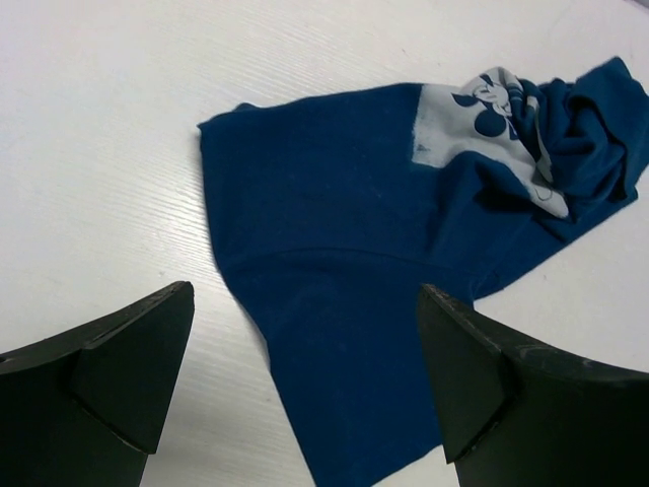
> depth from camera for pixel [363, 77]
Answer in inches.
The depth is 14 in.
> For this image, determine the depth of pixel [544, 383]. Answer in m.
0.06 m from the camera.
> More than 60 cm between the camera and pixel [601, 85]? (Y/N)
N
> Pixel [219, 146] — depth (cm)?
I'd say 30 cm.
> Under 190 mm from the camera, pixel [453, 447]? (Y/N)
Y
